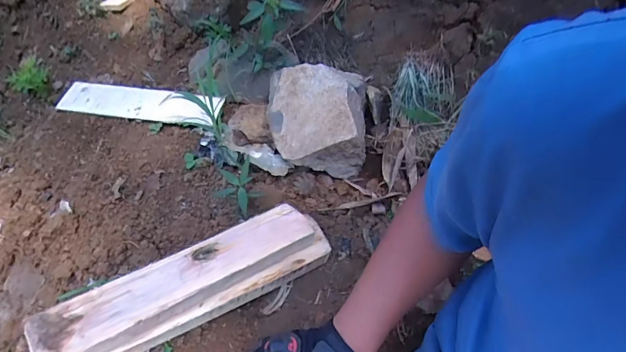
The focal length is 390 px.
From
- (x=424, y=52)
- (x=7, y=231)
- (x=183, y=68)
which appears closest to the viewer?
(x=7, y=231)

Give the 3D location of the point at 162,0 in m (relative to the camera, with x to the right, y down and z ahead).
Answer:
(-0.445, -0.520, 1.135)

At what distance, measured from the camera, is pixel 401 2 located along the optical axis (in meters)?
0.900

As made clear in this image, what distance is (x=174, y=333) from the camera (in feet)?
1.736

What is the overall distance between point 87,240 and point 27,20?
2.807ft

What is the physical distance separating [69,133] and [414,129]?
2.322 feet

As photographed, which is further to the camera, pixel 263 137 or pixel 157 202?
pixel 263 137

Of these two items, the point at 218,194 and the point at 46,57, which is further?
the point at 46,57

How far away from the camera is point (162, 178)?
0.726 m

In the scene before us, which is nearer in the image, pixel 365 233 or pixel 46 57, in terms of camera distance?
pixel 365 233

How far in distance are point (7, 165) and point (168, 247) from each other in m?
0.379

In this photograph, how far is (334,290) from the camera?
0.652m

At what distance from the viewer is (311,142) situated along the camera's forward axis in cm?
69.9

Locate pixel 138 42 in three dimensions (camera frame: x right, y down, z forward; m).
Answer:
(-0.495, -0.380, 1.086)

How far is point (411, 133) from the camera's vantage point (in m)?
0.697

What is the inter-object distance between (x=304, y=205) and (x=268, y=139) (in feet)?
0.505

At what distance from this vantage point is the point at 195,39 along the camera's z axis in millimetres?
1092

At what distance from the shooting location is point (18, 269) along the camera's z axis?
0.591 m

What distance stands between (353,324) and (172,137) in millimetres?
570

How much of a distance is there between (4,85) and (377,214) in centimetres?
103.6

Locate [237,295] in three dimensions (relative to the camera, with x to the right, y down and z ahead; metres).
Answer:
(-0.111, 0.173, 0.566)

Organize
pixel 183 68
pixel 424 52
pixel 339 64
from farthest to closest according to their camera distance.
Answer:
1. pixel 183 68
2. pixel 339 64
3. pixel 424 52

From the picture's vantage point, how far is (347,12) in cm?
100.8
